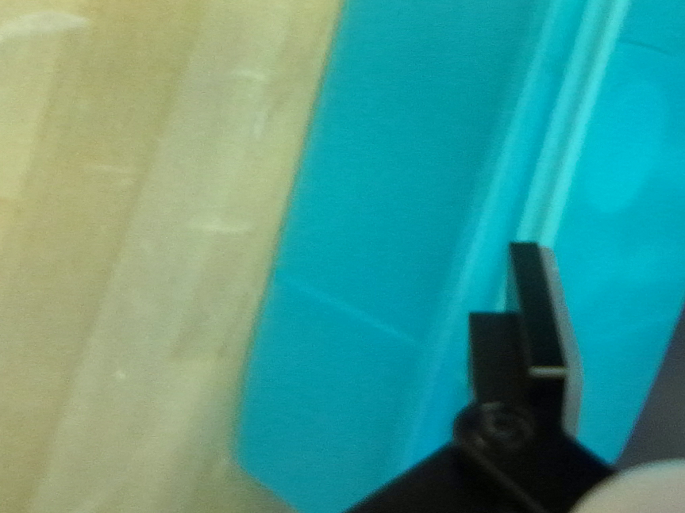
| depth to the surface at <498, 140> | 200 mm |
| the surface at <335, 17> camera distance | 232 mm |
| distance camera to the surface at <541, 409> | 116 mm |
